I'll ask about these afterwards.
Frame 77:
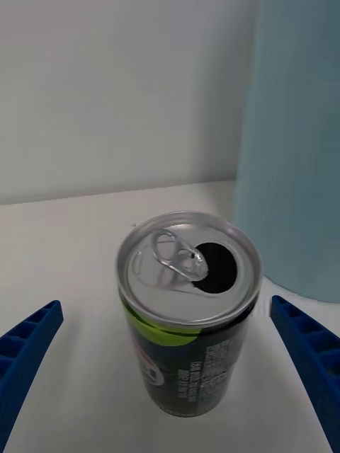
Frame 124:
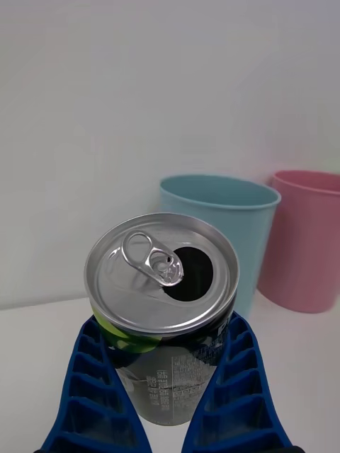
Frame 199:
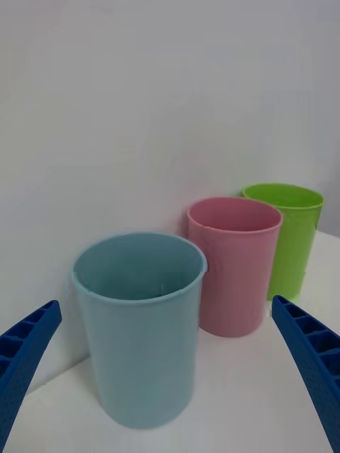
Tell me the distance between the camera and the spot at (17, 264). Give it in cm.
36.2
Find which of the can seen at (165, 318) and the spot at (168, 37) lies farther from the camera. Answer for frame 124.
spot at (168, 37)
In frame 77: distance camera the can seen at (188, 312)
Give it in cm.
8.6
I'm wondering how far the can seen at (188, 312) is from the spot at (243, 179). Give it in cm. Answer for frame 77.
13.4
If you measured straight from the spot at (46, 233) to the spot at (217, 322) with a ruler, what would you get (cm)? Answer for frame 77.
22.7
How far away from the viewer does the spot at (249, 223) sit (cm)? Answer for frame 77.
20.3
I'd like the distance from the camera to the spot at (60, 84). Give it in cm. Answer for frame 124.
36.8
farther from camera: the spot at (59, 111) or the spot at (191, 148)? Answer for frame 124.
spot at (191, 148)
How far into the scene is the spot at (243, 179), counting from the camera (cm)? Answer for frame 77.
19.5
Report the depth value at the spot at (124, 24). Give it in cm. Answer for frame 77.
21.7
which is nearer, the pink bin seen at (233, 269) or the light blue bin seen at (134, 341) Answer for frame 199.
light blue bin
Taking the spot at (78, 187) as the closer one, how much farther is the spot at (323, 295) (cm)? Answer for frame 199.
23.5
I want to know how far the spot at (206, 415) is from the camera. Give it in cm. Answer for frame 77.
15.0
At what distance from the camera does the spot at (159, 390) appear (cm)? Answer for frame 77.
12.9
